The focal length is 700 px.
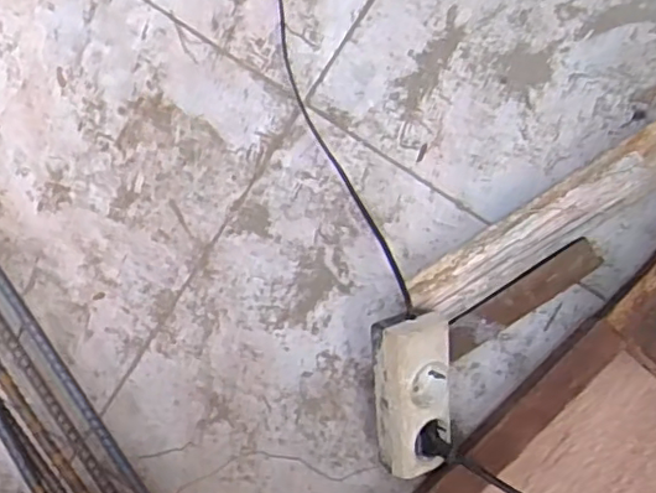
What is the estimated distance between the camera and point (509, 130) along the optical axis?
0.654 meters

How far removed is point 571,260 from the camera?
1.988 ft

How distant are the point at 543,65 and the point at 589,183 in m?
0.127

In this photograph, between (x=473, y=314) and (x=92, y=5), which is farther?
(x=92, y=5)

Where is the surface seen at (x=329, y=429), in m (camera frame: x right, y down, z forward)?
(0.002, 0.174, 0.661)

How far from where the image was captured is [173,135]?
686 mm

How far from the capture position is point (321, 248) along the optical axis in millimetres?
668

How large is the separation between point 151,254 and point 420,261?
0.259 m

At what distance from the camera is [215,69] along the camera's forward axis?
2.248ft

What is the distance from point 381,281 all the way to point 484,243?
103 millimetres

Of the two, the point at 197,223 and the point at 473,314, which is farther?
the point at 197,223

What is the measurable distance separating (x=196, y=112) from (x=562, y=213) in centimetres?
35.8

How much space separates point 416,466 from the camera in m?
0.590

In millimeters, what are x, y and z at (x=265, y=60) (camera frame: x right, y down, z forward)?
(-59, -179, 680)

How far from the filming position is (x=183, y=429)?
2.209ft

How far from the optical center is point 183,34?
69.2 cm

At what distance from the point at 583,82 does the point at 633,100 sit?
0.162 ft

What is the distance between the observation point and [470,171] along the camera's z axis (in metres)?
0.657

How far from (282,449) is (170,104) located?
34.8 cm

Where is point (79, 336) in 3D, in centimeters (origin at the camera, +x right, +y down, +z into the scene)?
(-24.0, 8.7, 68.8)
